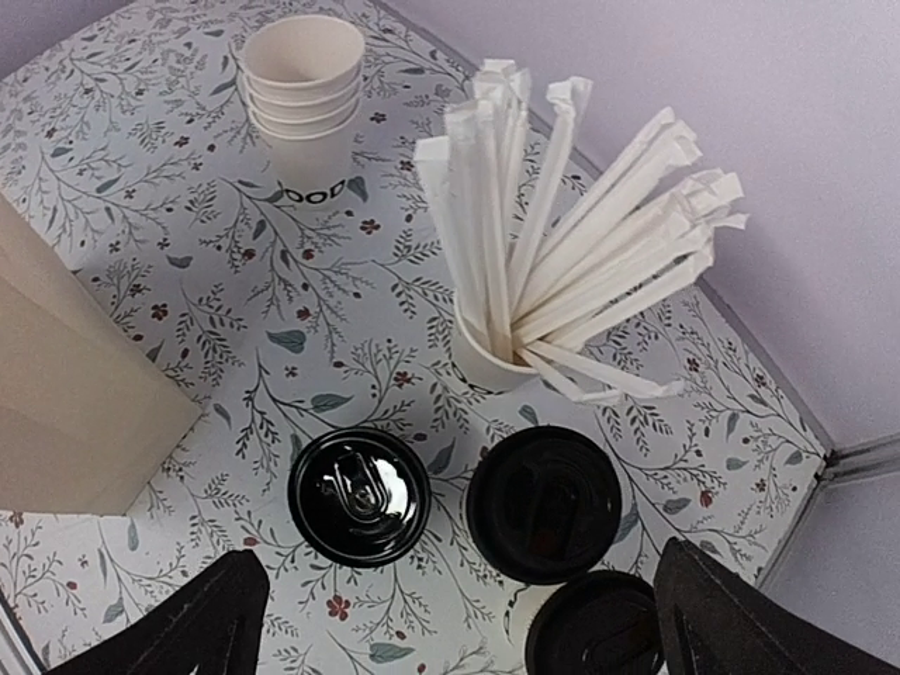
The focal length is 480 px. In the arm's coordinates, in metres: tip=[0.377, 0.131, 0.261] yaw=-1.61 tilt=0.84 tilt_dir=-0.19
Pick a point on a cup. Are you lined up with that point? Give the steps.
Cup: pixel (301, 59)
Going straight down, the gripper lands at: (404, 540)
Gap right in the image ≈ -0.094 m
Gap up in the image ≈ 0.329 m
Image right, in the arm's axes = (cos(yaw), sin(yaw)) = (cos(-1.61), sin(-1.61)) = (-0.039, -0.999)
Image up, in the arm's axes = (-sin(yaw), cos(yaw)) = (0.999, -0.039)
Move = gap right × image right + gap up × image up = -0.094 × (-0.039, -0.999) + 0.329 × (0.999, -0.039) = (0.332, 0.081) m
Target = tip + move = (0.377, 0.131) + (0.332, 0.081) = (0.709, 0.212) m
Length of the move = √(0.332² + 0.081²) = 0.342 m
Lined up (within 0.02 m)? 0.342 ≥ 0.02, so no
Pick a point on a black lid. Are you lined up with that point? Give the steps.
Black lid: pixel (357, 485)
Going straight down, the gripper lands at: (404, 540)
Gap right in the image ≈ -0.029 m
Gap up in the image ≈ 0.034 m
Image right, in the arm's axes = (cos(yaw), sin(yaw)) = (cos(-1.61), sin(-1.61)) = (-0.039, -0.999)
Image up, in the arm's axes = (-sin(yaw), cos(yaw)) = (0.999, -0.039)
Move = gap right × image right + gap up × image up = -0.029 × (-0.039, -0.999) + 0.034 × (0.999, -0.039) = (0.035, 0.028) m
Target = tip + move = (0.377, 0.131) + (0.035, 0.028) = (0.412, 0.159) m
Length of the move = √(0.035² + 0.028²) = 0.045 m
Lined up (within 0.02 m)? 0.045 ≥ 0.02, so no
